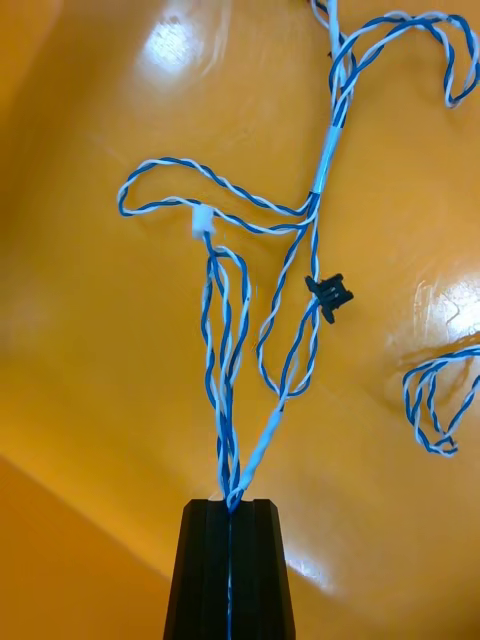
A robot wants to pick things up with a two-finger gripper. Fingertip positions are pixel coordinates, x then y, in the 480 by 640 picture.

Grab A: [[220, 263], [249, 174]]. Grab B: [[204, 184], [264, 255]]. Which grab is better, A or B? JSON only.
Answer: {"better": "A", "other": "slips"}

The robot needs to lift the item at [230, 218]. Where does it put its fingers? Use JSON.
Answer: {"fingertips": [[228, 258], [254, 184]]}

